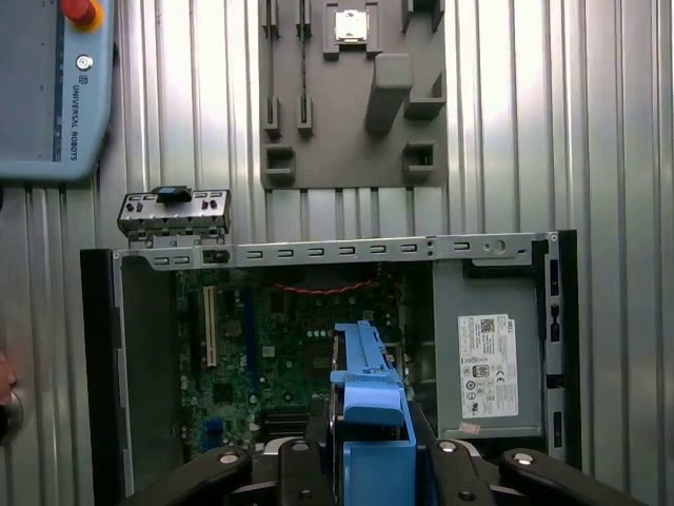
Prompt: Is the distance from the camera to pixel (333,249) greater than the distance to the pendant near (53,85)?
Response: No.

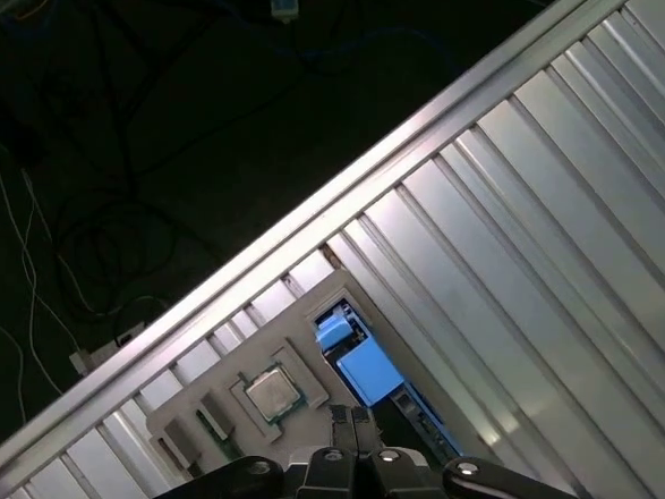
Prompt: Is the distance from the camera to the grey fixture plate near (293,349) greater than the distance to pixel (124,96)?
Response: No.

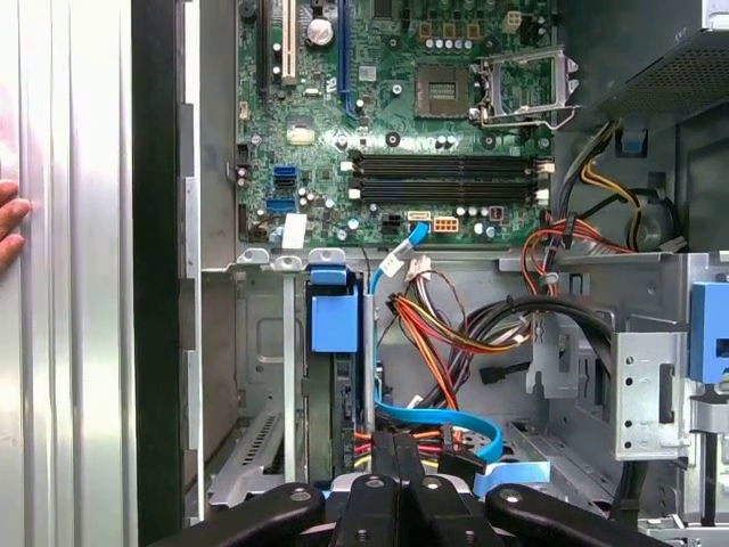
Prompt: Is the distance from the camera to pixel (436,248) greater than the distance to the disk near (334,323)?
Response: Yes.

